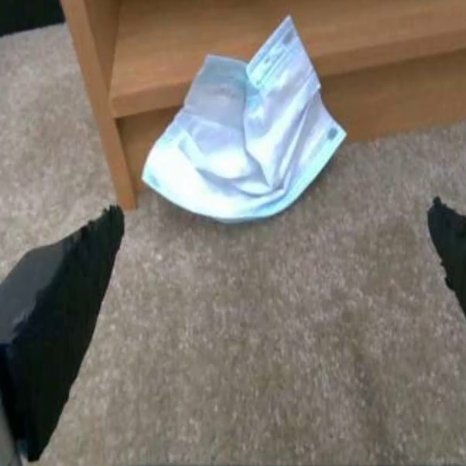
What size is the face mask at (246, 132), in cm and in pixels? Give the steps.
Real span ≈ 13.4 cm
Edges: (144, 182), (320, 97)
Span in pixels = sqrt((320 - 144)^2 + (182 - 97)^2) = 195 px
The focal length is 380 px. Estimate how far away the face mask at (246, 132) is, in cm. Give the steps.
Distance from the camera = focal length * real span / span in pixels = 380 * 13.4 / 195 = 26.1 cm
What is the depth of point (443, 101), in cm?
31.9
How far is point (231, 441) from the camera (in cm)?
19.5
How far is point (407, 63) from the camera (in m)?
0.29
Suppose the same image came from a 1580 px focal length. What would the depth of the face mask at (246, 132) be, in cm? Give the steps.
Distance from the camera = focal length * real span / span in pixels = 1580 * 13.4 / 195 = 108.6 cm
